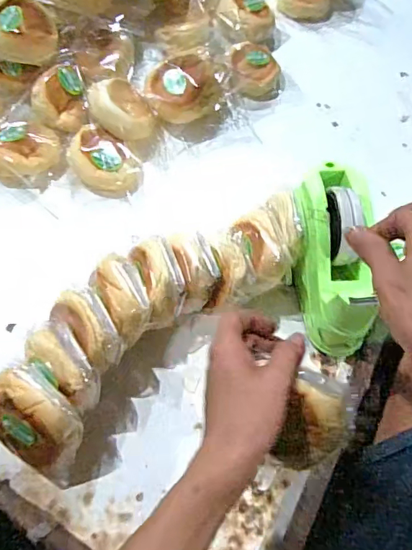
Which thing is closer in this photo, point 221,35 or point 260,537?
point 260,537

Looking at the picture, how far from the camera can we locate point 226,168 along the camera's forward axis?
65.1cm

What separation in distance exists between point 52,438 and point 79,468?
2.72 inches

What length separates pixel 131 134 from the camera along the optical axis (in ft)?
1.98

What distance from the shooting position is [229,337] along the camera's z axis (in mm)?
363

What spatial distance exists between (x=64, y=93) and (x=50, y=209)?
16.6 cm

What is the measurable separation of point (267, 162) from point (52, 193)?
1.000 ft

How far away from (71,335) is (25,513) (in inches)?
6.90

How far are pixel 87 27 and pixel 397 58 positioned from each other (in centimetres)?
51.1

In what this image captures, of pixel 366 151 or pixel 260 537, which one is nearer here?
pixel 260 537

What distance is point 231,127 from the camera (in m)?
0.67

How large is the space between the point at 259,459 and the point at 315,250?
0.799 feet

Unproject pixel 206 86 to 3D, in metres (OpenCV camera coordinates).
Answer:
(0.001, -0.270, 0.634)

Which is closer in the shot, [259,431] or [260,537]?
[259,431]

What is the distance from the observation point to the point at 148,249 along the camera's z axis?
0.49 m

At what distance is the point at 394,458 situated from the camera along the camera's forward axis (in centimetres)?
46.9

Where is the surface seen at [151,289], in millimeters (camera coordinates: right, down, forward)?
(-57, 14, 481)

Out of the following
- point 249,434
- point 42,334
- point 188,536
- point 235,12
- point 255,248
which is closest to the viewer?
point 188,536

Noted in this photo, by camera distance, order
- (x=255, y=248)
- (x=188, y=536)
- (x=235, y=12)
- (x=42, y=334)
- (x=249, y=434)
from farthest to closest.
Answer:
(x=235, y=12)
(x=255, y=248)
(x=42, y=334)
(x=249, y=434)
(x=188, y=536)

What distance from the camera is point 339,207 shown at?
1.566ft

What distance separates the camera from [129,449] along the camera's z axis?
493 mm

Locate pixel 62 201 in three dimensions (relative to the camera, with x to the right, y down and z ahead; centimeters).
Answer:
(-19.0, -9.8, 60.2)

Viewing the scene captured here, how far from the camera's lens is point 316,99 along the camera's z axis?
2.299 feet
